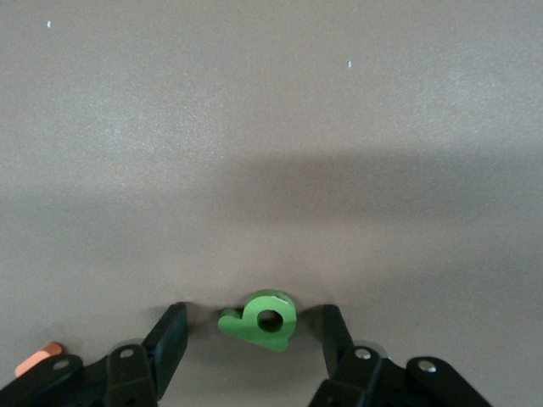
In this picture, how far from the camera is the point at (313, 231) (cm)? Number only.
14.6
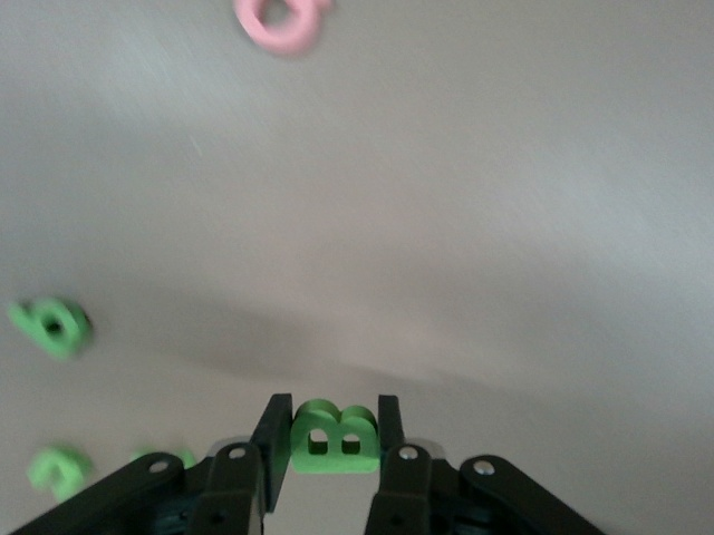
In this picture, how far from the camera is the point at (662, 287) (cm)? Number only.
21.3
